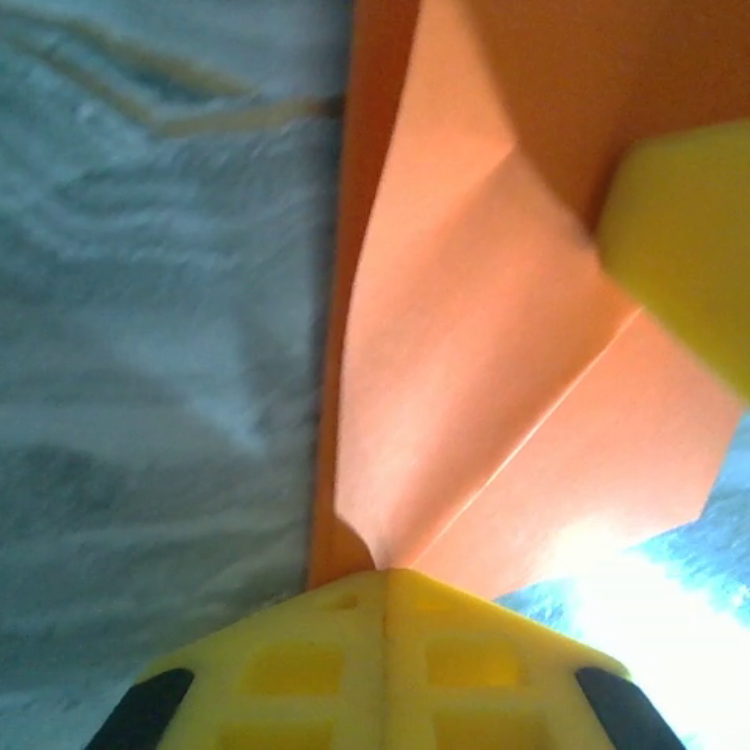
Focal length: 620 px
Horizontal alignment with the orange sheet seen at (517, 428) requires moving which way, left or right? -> right
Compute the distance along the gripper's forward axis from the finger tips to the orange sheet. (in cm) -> 1.1 centimeters
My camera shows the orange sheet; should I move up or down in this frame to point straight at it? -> up
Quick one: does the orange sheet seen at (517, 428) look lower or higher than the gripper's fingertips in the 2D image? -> higher
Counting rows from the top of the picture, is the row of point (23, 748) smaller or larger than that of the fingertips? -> larger
